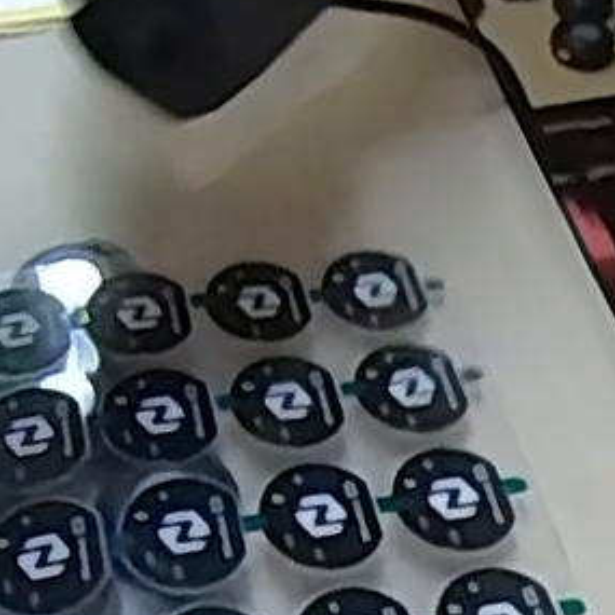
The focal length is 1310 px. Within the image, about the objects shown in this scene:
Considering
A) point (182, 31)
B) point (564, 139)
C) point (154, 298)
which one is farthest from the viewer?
point (564, 139)

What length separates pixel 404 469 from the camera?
0.272 m

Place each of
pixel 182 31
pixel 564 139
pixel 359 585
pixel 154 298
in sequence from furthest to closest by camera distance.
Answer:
pixel 564 139 → pixel 154 298 → pixel 359 585 → pixel 182 31

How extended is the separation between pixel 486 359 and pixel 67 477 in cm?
9.7

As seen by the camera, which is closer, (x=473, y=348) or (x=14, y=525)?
(x=14, y=525)

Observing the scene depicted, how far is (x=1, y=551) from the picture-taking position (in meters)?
0.251

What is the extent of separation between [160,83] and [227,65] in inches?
0.50

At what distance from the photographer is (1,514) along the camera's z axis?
10.21 inches

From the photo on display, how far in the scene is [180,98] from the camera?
22.9cm

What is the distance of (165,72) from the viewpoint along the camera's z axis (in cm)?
22.7

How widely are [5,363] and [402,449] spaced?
8.7 cm

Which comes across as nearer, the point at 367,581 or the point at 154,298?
the point at 367,581

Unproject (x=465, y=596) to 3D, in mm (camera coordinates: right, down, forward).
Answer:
(30, 55, 253)

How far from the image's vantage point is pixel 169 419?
0.273 meters

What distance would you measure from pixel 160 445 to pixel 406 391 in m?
0.055

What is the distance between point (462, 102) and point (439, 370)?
0.303ft

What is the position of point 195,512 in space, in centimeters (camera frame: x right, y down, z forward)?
(-2.2, 4.0, 25.8)

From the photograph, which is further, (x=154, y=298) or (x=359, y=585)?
(x=154, y=298)

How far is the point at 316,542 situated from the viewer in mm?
258

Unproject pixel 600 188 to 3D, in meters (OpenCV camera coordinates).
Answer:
(0.149, -0.061, 0.687)

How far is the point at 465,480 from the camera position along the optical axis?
27.1cm

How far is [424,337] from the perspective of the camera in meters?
0.298

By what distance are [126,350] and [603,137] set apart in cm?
44.0
